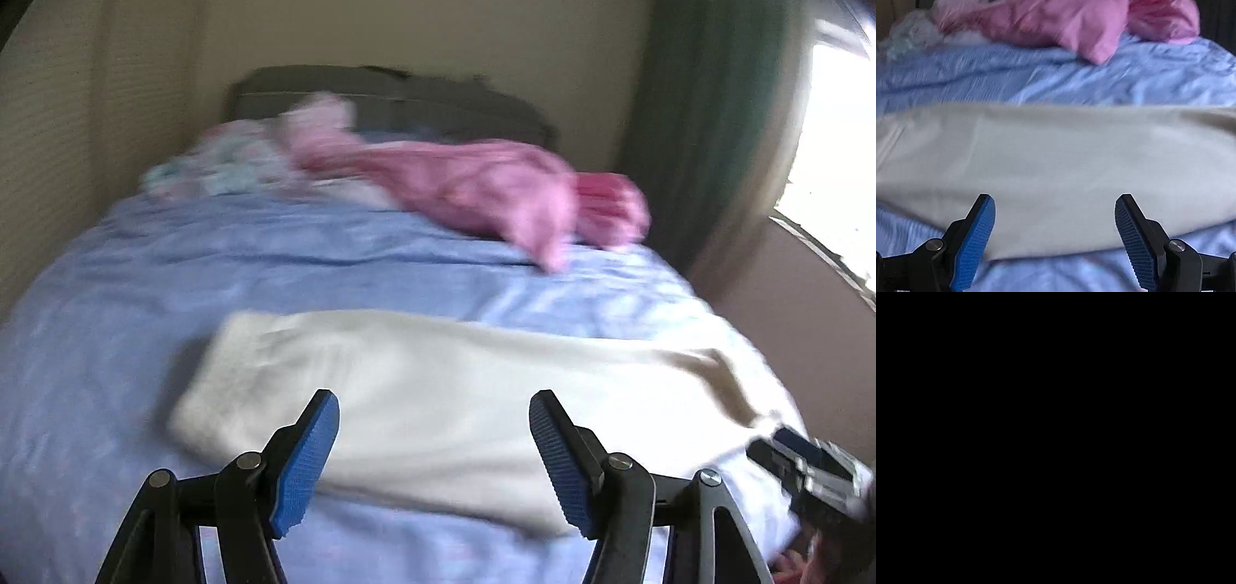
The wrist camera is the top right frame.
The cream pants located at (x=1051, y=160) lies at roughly 0.334 m from the camera.
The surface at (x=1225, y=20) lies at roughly 1.351 m from the camera.
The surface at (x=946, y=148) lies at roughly 0.334 m from the camera.
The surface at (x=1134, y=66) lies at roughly 0.550 m from the camera.
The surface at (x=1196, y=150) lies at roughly 0.342 m from the camera.
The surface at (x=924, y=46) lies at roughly 0.725 m from the camera.
